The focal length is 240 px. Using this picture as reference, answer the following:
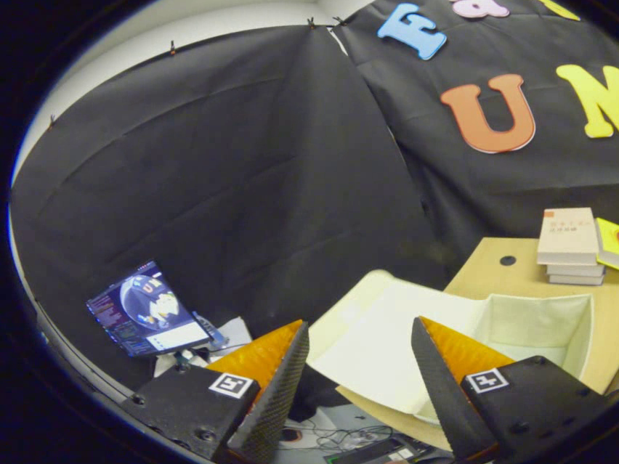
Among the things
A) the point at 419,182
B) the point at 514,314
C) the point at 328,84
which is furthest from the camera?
the point at 419,182

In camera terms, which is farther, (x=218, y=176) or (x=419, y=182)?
(x=419, y=182)

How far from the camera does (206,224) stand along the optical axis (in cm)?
85.9

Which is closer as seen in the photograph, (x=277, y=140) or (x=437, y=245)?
(x=277, y=140)

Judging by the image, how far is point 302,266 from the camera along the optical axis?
2.992ft

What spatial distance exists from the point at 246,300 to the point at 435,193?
95.7cm

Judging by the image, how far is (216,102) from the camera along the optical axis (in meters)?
0.79

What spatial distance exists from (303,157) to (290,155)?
5.2 cm

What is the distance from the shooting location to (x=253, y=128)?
829mm

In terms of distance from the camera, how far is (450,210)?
88.9cm

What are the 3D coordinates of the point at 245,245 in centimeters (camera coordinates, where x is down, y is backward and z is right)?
(5.7, -90.0, -25.1)

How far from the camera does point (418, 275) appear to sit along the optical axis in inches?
38.15

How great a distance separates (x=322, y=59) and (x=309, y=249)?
38.40 inches

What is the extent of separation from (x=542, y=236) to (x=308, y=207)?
79.2cm

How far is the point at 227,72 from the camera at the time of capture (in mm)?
763

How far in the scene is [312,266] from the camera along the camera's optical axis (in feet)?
3.00

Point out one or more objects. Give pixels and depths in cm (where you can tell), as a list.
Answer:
- cream fabric storage box [537, 322]: 23.3 cm
- lit tablet screen [147, 311]

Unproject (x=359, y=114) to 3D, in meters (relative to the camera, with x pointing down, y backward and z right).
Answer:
(-0.558, -0.855, 0.182)
